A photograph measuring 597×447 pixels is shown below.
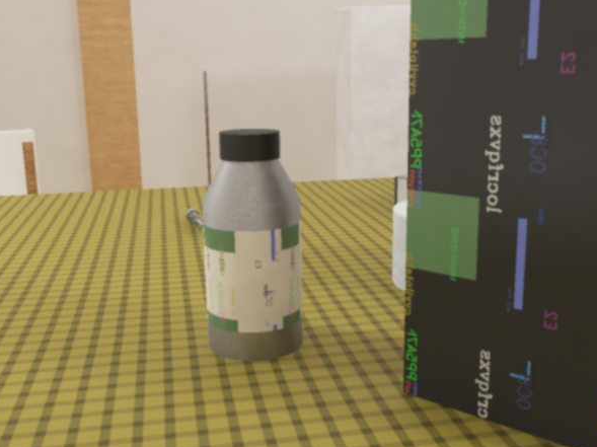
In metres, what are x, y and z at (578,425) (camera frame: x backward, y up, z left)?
(-0.266, -0.075, -0.104)

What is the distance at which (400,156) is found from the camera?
2.040 meters

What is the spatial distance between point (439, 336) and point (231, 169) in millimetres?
124

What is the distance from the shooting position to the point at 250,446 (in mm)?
275

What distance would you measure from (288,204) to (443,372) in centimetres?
10.7

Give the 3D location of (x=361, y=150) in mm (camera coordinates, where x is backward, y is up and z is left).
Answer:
(-2015, 205, -176)

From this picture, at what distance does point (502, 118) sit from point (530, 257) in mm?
53

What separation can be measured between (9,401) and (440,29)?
240 millimetres

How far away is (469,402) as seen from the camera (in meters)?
0.295

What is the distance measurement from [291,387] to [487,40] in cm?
17.0

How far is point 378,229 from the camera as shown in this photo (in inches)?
24.44

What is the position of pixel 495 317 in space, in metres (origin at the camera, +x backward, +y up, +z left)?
(-0.280, -0.037, -0.077)

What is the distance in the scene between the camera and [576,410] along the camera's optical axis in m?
0.265

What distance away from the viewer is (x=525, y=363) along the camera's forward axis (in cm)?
27.5

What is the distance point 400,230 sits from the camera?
17.83 inches

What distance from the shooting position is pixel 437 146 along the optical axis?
0.283 m

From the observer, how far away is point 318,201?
0.750 m

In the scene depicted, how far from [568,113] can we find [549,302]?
6.9cm
